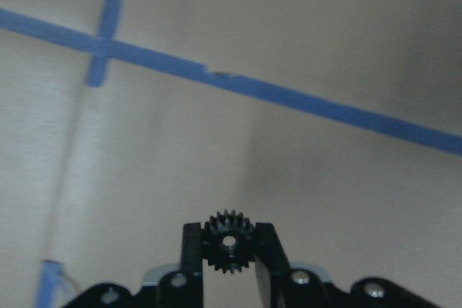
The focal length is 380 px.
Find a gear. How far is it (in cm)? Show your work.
Location: (228, 234)
Opposite edges: (228, 212), (228, 270)
Span in pixels = 270 - 212 = 58 px
Actual span: about 2.1 cm
Depth = focal length * actual span / span in pixels = 380 * 2.1 / 58 = 13.8 cm
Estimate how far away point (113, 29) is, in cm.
20.6
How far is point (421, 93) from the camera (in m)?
0.207
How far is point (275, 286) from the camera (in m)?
0.109
